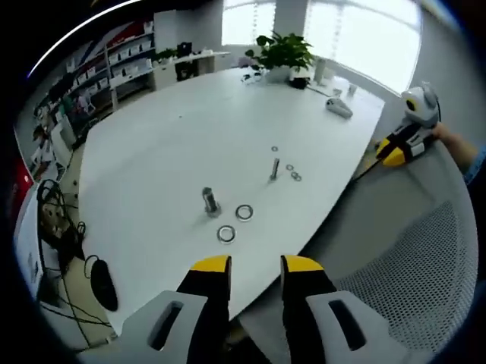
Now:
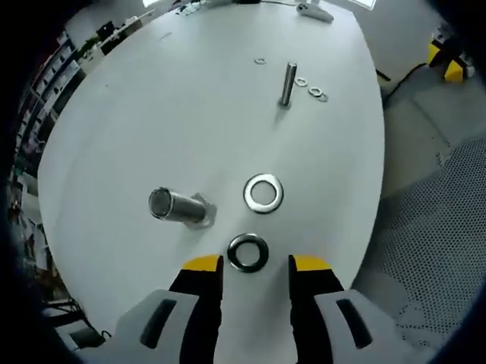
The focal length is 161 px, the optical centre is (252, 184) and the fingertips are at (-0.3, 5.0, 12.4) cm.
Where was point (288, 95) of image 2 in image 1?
[274, 174]
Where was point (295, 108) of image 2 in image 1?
[278, 181]
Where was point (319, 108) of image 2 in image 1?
[292, 184]
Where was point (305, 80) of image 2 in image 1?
[293, 167]
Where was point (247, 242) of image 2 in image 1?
[228, 227]
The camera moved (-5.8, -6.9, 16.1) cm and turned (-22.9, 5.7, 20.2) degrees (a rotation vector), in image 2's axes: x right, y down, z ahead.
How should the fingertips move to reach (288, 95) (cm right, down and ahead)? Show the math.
Match in image 1: (274, 174)
Lens distortion: too large to triangulate
Depth by eye: about 15.2 cm
Right of the camera: about 3.9 cm
Down from the camera: about -9.7 cm
Offset = (right, down, depth) - fingertips = (3.9, -9.7, 15.2) - (-0.3, 5.0, 12.4) = (4.2, -14.7, 2.8) cm
Is that point where the fingertips would close? no
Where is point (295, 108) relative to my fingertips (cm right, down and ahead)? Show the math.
Match in image 1: (278, 181)
Lens distortion: too large to triangulate
Depth by eye: about 17.4 cm
Right of the camera: about 5.2 cm
Down from the camera: about -9.2 cm
Offset = (right, down, depth) - fingertips = (5.2, -9.2, 17.4) - (-0.3, 5.0, 12.4) = (5.5, -14.2, 5.0) cm
Is that point where the fingertips would close? no
